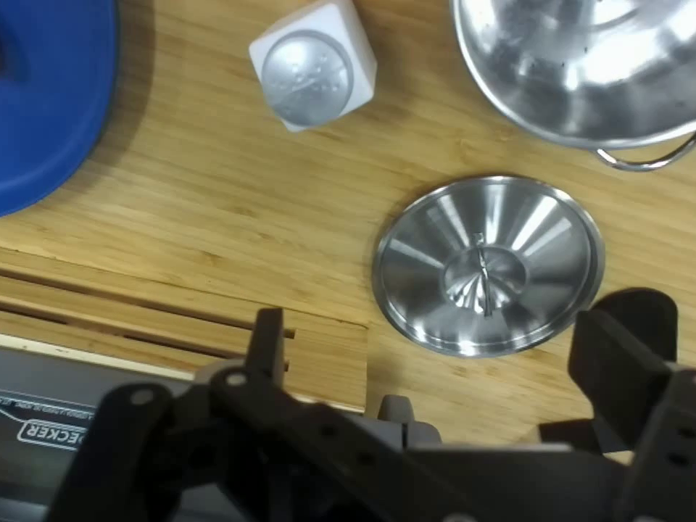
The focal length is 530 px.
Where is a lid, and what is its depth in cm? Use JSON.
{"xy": [489, 269], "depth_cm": 28.8}
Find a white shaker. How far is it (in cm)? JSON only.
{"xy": [312, 55], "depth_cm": 17.5}
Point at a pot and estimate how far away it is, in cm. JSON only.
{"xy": [611, 73], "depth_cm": 21.7}
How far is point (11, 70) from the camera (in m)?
0.26
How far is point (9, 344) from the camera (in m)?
0.28
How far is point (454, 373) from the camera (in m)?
0.35
